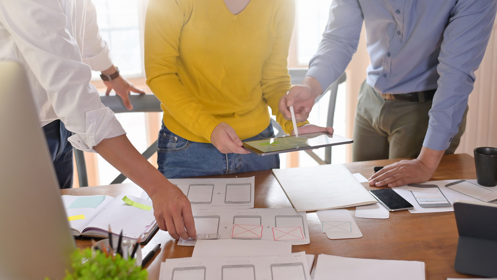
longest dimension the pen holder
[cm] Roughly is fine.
8

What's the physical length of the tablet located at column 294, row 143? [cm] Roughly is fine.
27

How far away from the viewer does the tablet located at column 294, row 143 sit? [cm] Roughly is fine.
111

